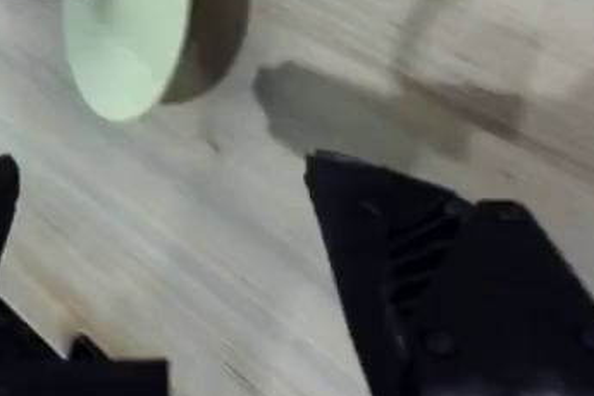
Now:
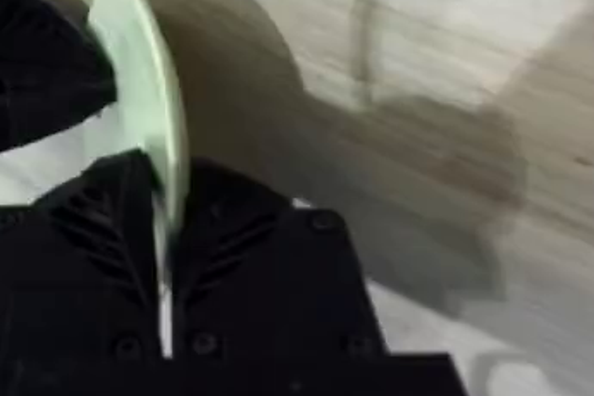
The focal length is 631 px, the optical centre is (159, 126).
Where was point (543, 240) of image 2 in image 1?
[374, 81]
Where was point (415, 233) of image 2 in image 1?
[297, 81]
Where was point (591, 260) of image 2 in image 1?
[399, 94]
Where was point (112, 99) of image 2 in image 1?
out of view
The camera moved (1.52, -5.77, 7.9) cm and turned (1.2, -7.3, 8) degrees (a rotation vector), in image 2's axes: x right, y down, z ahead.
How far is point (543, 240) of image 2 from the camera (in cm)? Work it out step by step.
Same point in image 1: (374, 81)
Lens distortion: small
Without the rotation = (374, 81) rotated by (-1.2, 7.3, -8) degrees = (459, 55)
Disparity in y = 55 - 240 = -185 px
Pixels from centre = 55 - 126 = -71 px
Depth = (focal length * move down - pixels from centre * move ahead) / disparity = (631 * (-5.77) - (-71) * 7.9) / (-185) = (-3640.87 - (-560.9)) / (-185) = -3079.97 / (-185) = 16.6 cm
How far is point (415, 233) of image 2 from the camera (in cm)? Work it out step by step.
Same point in image 1: (297, 81)
Lens distortion: small
Without the rotation = (297, 81) rotated by (-1.2, 7.3, -8) degrees = (376, 68)
Disparity in y = 68 - 233 = -165 px
Pixels from centre = 68 - 126 = -58 px
Depth = (focal length * move down - pixels from centre * move ahead) / disparity = (631 * (-5.77) - (-58) * 7.9) / (-165) = (-3640.87 - (-458.2)) / (-165) = -3182.67 / (-165) = 19.3 cm
